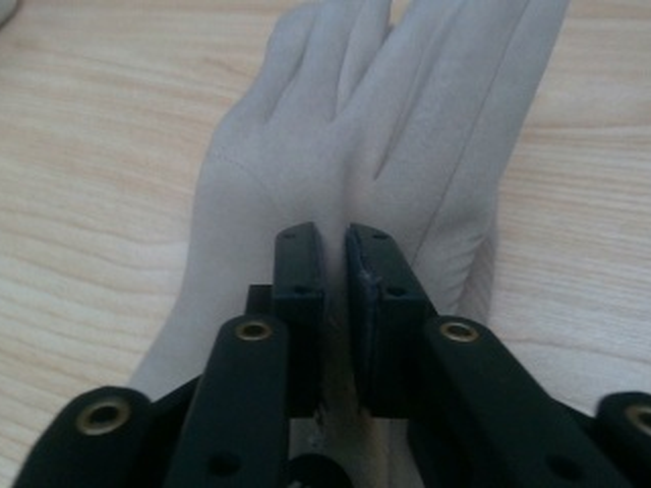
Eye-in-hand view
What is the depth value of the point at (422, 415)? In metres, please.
Roughly 0.07 metres
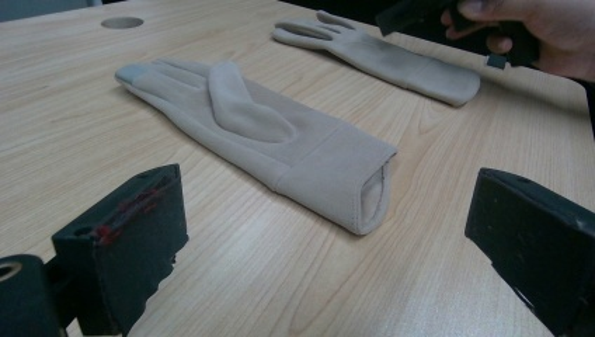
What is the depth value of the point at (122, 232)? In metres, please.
Roughly 0.07 metres
